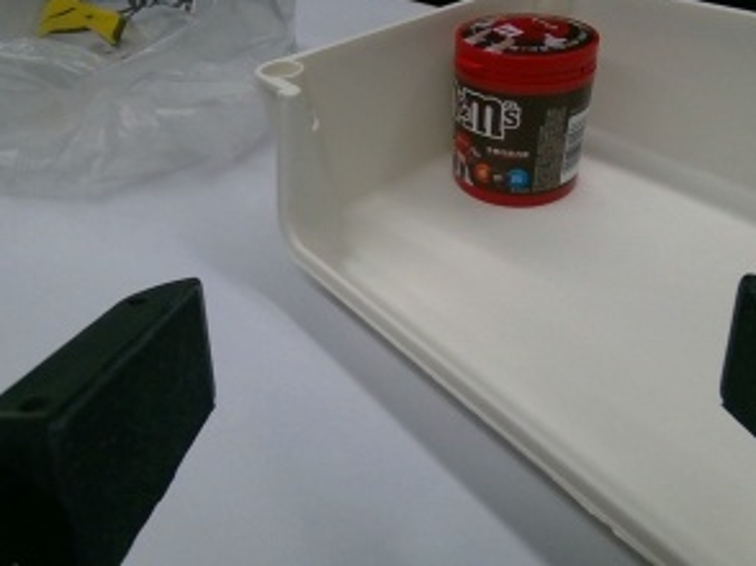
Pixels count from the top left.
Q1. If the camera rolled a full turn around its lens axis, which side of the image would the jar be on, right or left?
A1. right

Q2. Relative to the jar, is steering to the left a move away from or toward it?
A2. away from

